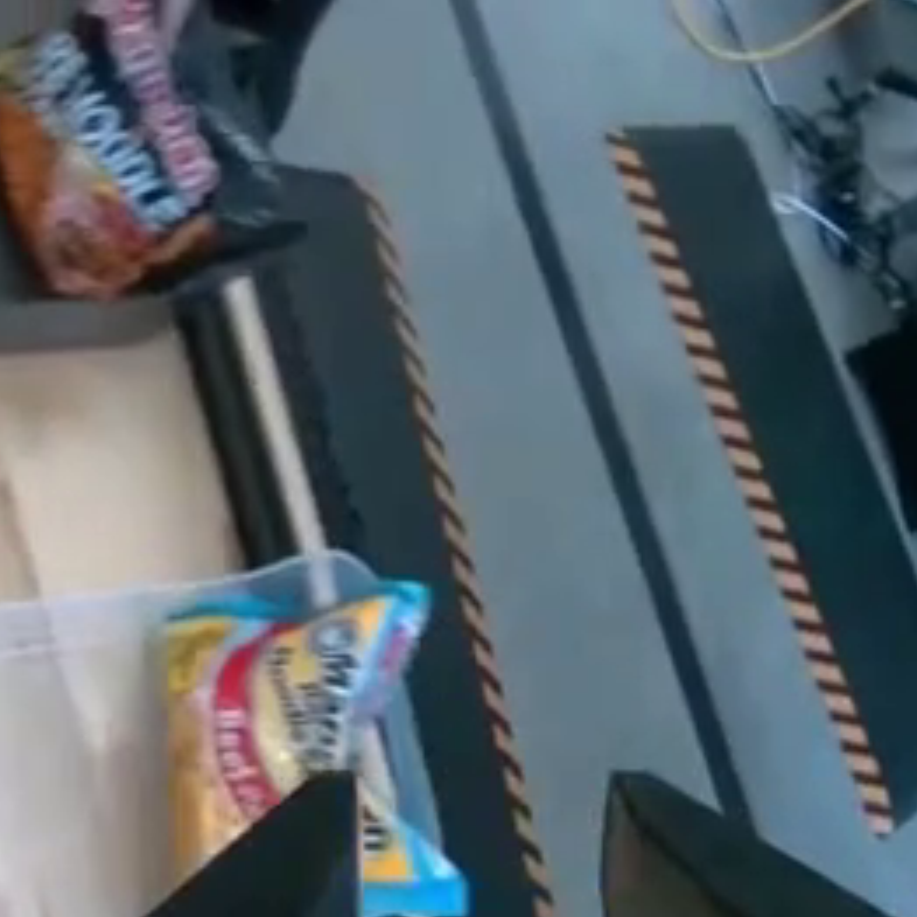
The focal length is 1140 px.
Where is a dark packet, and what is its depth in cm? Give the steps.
Position in the image: (134, 169)
Opposite edges: (6, 205), (240, 103)
Size in pixels = √((240 − 6)² + (205 − 103)²) = 255 px
Real size ≈ 10.4 cm
Distance = focal length × real size / size in pixels = 1140 × 10.4 / 255 = 46.5 cm
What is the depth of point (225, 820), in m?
0.42
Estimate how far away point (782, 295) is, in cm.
233.4
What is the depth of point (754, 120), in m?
2.47
